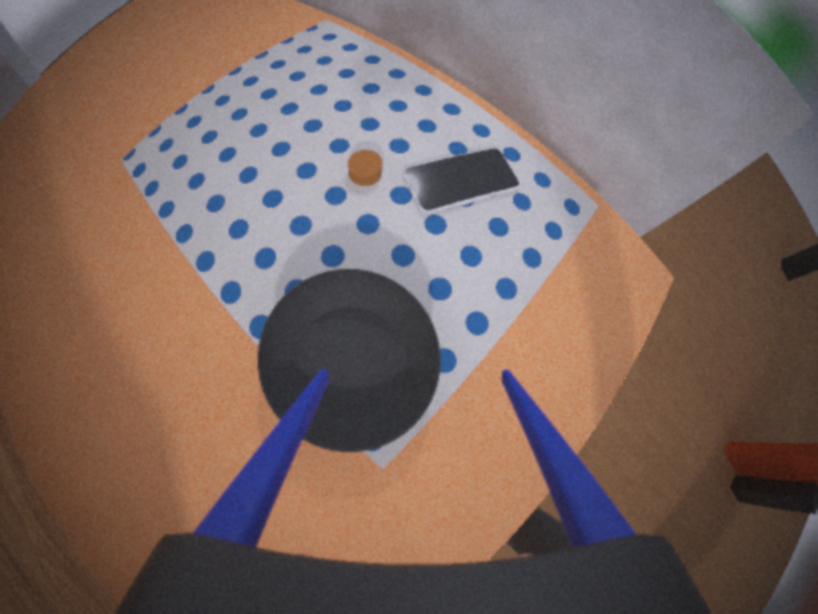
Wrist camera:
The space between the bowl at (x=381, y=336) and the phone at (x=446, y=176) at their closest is 11 centimeters.
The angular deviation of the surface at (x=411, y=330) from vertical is 39 deg.
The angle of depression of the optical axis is 76 deg.
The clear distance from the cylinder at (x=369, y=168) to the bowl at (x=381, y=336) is 13 centimeters.
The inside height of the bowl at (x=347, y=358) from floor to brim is 4 centimeters.
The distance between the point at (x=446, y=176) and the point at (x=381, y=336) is 21 centimeters.
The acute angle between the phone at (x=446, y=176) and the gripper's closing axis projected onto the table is 22 deg.
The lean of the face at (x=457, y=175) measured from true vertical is 90 deg.
